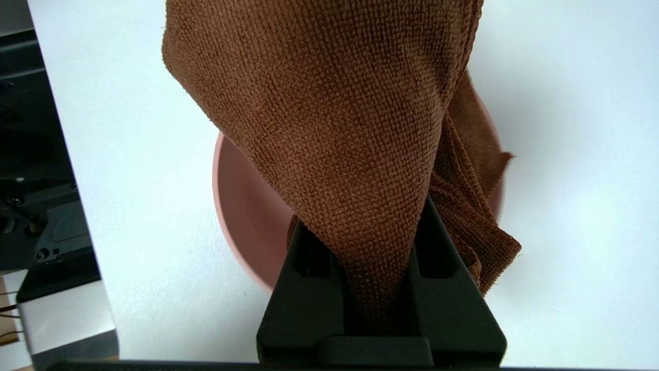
Check if pixel <206, 231> is closer to camera than the bowl @ <242, 206>. -> nope
If you measured straight from pixel <223, 289> to the bowl @ <242, 206> with a ruler, what would you get? I need it in metres. Reply in plain English. -> I get 0.07 meters.
Check whether the distance from the camera to pixel <576, 37> is below 0.17 meters. -> nope
What distance is pixel <614, 28> from the camera at? I need it in metres. Reply in plain English. -> I'd estimate 0.27 meters.
Which is closer to the camera if you compare pixel <85, 336> and pixel <530, 144>? Reply in plain English. -> Pixel <530, 144> is closest.
Tell me the distance from the camera to pixel <223, 289>. I need it in metres. Reply in plain English. -> Looks like 0.24 meters.
What is the distance between pixel <266, 201> and pixel <614, 28>, measured point to point? I need it in metres. Reply in plain English. -> Approximately 0.31 meters.
